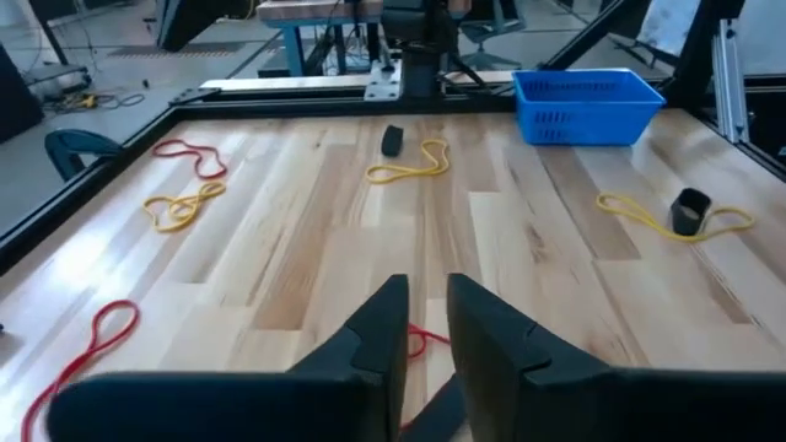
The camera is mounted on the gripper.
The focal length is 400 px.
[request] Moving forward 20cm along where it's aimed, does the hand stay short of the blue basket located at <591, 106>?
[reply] yes
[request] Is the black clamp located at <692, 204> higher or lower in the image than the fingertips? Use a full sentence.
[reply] In the image, the black clamp located at <692, 204> appears higher than the fingertips.
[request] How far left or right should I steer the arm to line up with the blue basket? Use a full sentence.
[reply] The left/right gap between the gripper fingers and the blue basket measures 20.3cm right.
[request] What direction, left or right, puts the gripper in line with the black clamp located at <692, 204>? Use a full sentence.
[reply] For alignment with the black clamp located at <692, 204>, the direction of travel is right.
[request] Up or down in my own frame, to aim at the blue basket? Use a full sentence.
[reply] Going by the hand-eye camera, the hand must shift toward the blue basket up.
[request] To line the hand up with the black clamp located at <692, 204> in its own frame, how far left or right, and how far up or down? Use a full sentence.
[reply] To line the gripper up with the black clamp located at <692, 204> in its own frame, it should move 25.5cm right and 4.8cm down.
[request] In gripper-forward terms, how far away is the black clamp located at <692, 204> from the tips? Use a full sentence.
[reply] Projected onto the approach axis, the distance from the fingertips to the black clamp located at <692, 204> comes to 24.3cm.
